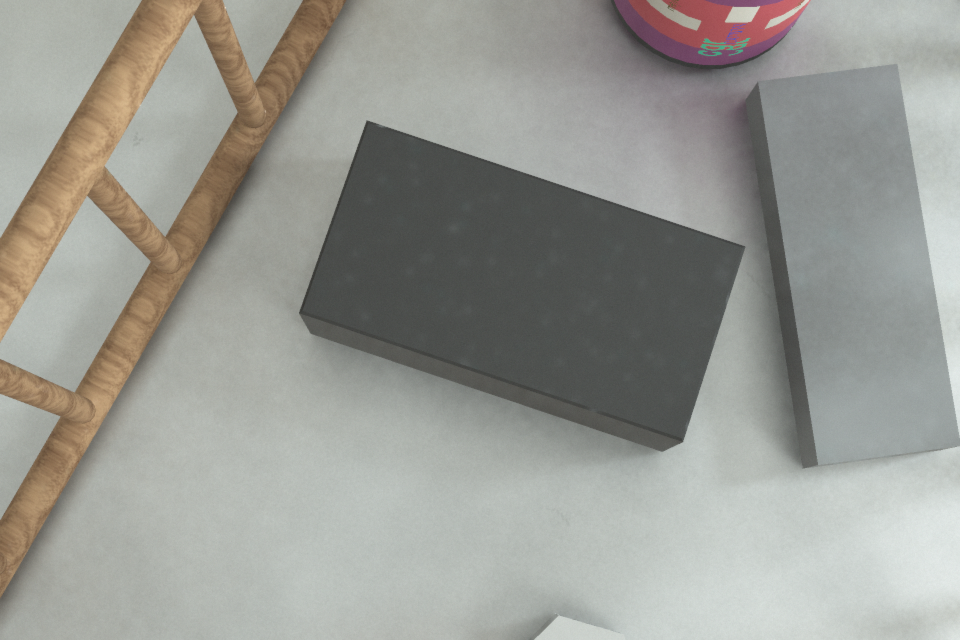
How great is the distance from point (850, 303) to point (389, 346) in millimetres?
129

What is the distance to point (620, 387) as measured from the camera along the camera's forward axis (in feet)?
1.57

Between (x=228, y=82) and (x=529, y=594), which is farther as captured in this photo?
(x=529, y=594)

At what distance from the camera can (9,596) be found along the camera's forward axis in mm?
513

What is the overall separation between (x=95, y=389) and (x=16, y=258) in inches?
5.42

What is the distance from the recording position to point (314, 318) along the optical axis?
479 mm

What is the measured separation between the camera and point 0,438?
51.9 centimetres

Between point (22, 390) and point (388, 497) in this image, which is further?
point (388, 497)

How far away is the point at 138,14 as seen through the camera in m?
0.38

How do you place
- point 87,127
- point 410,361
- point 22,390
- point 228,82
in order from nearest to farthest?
point 87,127, point 22,390, point 228,82, point 410,361

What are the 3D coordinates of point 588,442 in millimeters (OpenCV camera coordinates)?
(31, 35, 522)

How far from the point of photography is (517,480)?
0.52 m

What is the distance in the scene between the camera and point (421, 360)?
0.49 m

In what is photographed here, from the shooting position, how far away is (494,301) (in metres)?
0.48

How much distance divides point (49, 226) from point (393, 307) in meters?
0.12

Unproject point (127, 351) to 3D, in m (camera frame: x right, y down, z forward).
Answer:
(-0.099, 0.009, 0.511)

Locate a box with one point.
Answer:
(521, 287)

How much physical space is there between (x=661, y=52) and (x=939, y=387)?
0.12 meters
